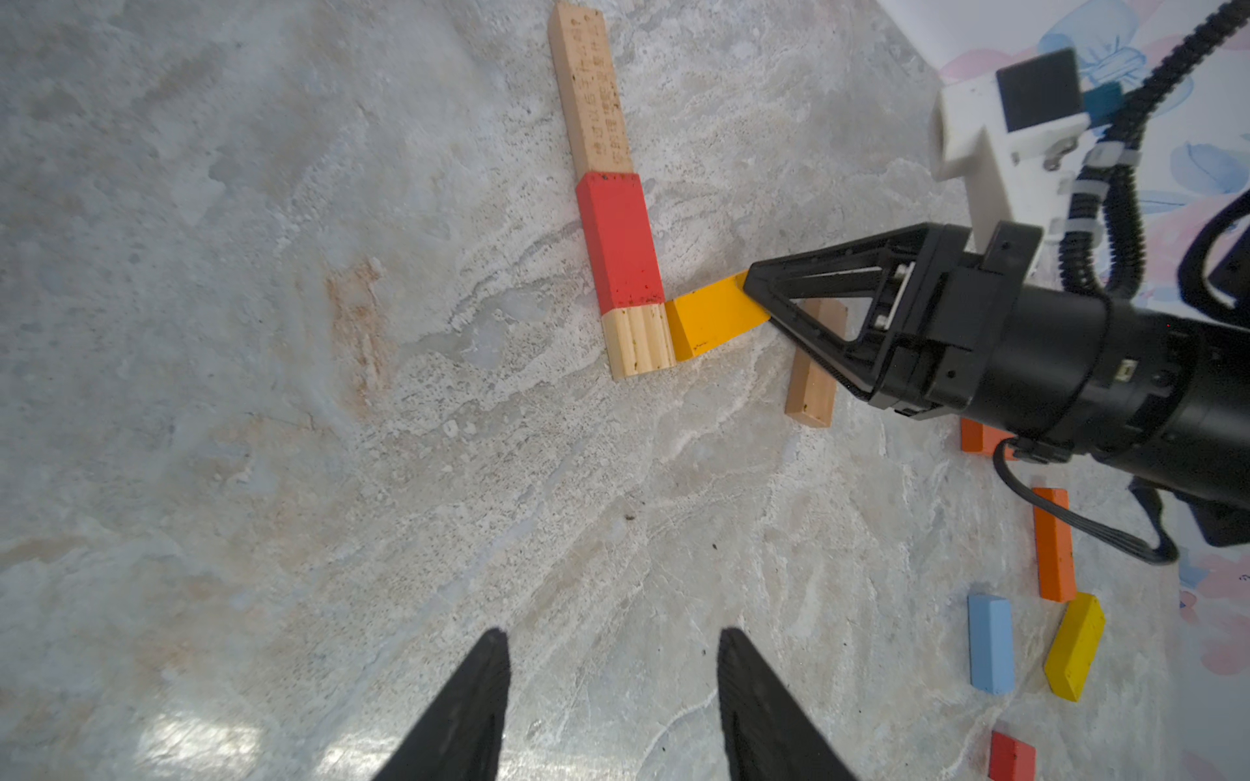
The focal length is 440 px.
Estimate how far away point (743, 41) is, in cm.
27.8
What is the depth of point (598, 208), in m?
0.20
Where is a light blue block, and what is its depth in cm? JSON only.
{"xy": [990, 643], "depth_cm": 31.8}
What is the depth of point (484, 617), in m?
0.18
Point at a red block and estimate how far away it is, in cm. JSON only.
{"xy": [618, 241], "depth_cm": 20.4}
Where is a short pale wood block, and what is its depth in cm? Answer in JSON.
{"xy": [638, 337], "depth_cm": 20.5}
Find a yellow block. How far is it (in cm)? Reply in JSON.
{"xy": [1076, 645], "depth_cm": 37.6}
